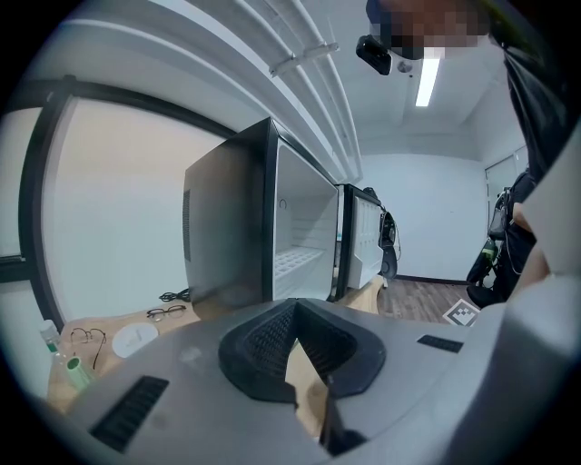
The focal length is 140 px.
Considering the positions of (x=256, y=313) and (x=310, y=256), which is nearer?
(x=256, y=313)

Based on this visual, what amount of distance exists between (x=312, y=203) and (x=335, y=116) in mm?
1146

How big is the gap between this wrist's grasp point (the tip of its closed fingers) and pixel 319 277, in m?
0.473

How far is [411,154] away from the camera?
2007 mm

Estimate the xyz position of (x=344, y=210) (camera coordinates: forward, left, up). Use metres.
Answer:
(0.503, -0.197, 0.082)

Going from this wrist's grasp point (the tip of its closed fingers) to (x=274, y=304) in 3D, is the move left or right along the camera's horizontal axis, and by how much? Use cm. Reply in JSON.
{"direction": "left", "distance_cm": 2.2}

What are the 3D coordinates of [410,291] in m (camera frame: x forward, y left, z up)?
(1.779, -1.975, -0.997)

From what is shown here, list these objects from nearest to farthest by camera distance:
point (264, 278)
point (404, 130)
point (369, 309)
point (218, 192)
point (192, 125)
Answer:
point (264, 278) < point (218, 192) < point (369, 309) < point (192, 125) < point (404, 130)

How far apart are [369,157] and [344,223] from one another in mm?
2871

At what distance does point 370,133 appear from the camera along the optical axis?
92.79 inches

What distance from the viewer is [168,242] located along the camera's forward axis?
64.4 cm

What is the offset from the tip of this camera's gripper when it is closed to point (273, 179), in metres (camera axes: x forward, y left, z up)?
(0.071, 0.034, 0.126)

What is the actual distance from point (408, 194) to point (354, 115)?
1874 millimetres

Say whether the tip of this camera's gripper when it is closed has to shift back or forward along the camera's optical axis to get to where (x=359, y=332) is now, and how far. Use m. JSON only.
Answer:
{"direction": "back", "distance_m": 0.052}

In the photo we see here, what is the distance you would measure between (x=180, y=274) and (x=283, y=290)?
69.2cm

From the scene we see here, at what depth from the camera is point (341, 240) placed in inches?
20.21

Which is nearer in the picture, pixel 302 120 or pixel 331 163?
pixel 302 120

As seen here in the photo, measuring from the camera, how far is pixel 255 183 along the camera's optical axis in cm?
17.6

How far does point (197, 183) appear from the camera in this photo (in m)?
0.277

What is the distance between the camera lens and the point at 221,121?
0.769 metres

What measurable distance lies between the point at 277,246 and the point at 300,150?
0.386 meters

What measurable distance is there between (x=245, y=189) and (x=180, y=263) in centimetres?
85.8

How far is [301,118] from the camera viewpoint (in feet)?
3.446

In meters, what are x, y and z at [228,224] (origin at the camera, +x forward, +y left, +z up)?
(0.211, 0.105, 0.011)

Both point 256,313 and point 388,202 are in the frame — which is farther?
point 388,202

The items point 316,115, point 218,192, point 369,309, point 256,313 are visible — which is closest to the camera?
point 256,313

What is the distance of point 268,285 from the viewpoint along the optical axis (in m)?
0.189
